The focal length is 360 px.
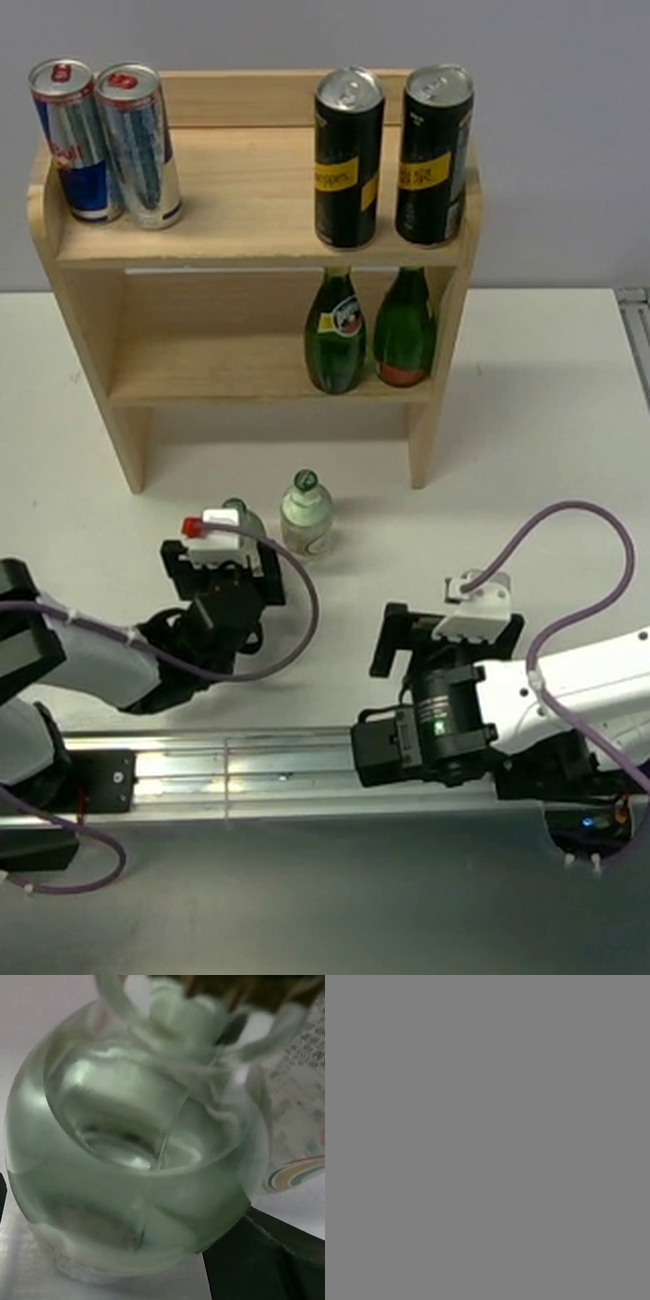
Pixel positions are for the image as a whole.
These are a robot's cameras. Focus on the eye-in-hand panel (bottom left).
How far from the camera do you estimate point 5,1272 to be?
0.162 meters

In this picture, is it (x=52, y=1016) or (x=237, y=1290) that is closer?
(x=237, y=1290)

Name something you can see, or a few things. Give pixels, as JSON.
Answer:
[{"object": "clear glass bottle", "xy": [132, 1169]}]

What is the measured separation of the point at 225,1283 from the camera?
0.113m

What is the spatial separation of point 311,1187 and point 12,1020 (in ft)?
0.690

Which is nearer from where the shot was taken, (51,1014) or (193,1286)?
(193,1286)

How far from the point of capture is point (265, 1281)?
0.277 ft

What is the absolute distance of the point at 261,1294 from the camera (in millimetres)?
87

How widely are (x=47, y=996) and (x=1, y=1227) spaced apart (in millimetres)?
155

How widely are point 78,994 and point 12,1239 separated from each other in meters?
0.166

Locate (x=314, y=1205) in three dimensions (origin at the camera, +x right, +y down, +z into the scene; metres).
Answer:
(0.086, 0.039, 0.220)

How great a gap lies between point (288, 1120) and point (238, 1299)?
6.3 cm

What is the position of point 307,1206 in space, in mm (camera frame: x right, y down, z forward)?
(82, 40, 219)

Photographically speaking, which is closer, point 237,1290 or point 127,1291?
point 237,1290

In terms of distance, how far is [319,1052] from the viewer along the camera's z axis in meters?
0.113

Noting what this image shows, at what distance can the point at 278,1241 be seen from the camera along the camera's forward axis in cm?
8.8

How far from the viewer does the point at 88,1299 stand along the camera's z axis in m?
0.167

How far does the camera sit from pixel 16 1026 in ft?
0.723
